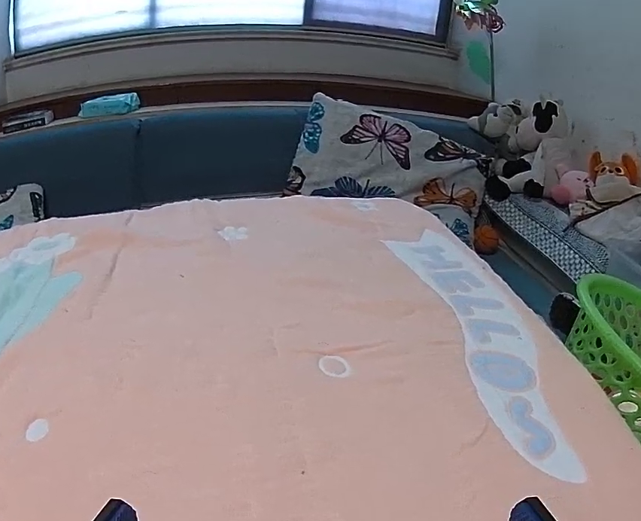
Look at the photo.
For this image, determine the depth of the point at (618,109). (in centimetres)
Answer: 113.5 centimetres
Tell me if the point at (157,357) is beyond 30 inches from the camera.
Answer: no
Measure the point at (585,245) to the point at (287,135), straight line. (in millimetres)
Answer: 881 millimetres
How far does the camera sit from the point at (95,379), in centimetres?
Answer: 31.7 centimetres
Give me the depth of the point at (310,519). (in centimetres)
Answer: 22.5 centimetres
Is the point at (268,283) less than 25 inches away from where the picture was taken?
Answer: yes
